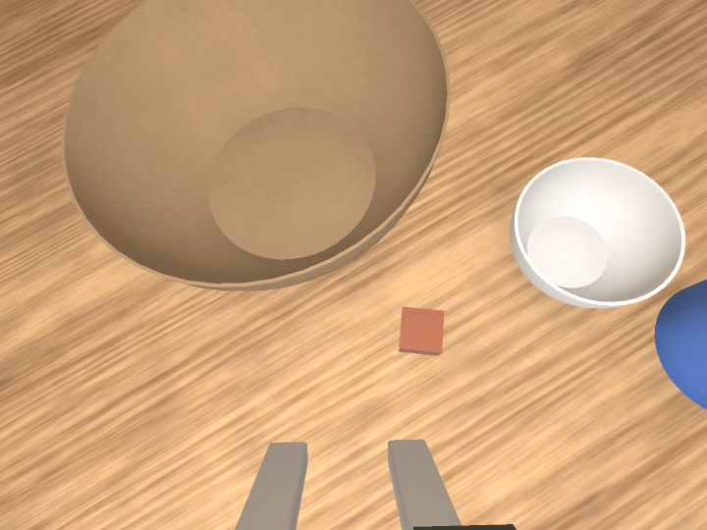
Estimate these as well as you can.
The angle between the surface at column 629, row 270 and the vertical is 35°.
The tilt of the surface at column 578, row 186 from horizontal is 65°.
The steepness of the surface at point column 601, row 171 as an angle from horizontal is 84°.
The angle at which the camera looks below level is 72°.
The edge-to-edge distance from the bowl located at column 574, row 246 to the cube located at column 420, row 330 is 6.0 cm.
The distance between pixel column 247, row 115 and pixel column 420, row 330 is 24.9 cm.
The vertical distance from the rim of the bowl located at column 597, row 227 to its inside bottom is 4.7 cm.
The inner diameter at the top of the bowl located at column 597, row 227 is 9.9 cm.
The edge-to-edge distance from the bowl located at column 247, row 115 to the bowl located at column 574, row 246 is 6.7 cm.
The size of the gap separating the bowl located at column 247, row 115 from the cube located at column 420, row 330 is 5.0 cm.
